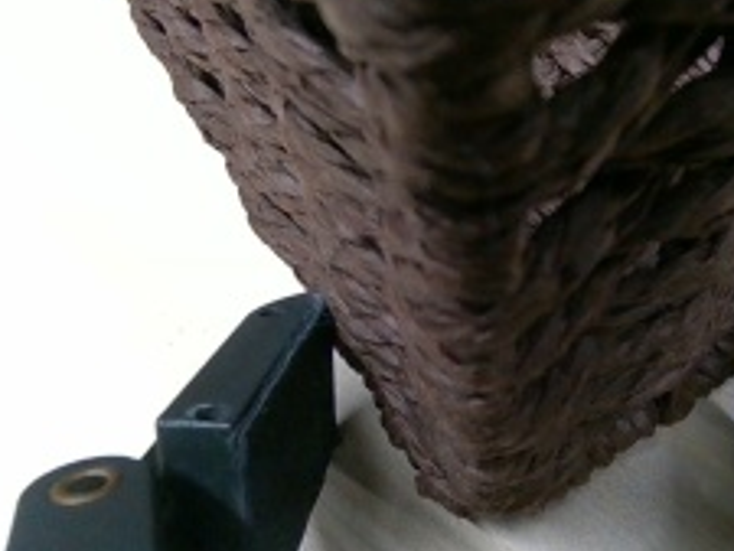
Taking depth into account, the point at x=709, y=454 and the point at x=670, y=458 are 0.005 metres apart.
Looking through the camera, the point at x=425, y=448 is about 0.077 metres away.
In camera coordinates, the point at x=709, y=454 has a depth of 0.094 metres.
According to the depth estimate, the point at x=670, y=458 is 0.096 metres from the camera.
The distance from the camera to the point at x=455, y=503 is 0.090 metres.
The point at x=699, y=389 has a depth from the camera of 0.086 metres.
